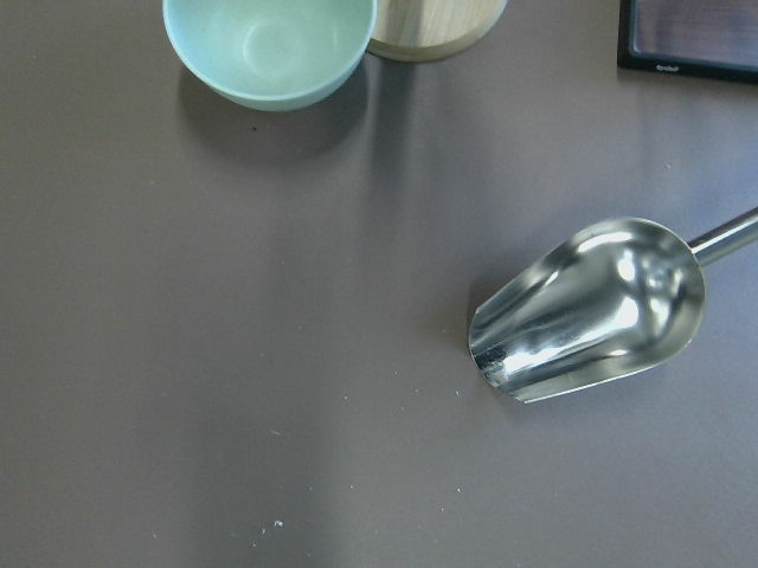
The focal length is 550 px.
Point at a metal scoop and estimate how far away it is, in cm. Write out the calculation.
Pixel: (611, 304)
Edge pixels: (595, 225), (643, 369)
Apparent size = sqrt((643 - 595)^2 + (369 - 225)^2) = 152 px
Physical size ≈ 9.6 cm
Depth = focal length * physical size / apparent size = 550 * 9.6 / 152 = 34.7 cm
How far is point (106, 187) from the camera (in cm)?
38.1
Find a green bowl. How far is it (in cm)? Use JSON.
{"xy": [267, 53], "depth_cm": 39.1}
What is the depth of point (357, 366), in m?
0.370
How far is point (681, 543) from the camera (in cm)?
36.1
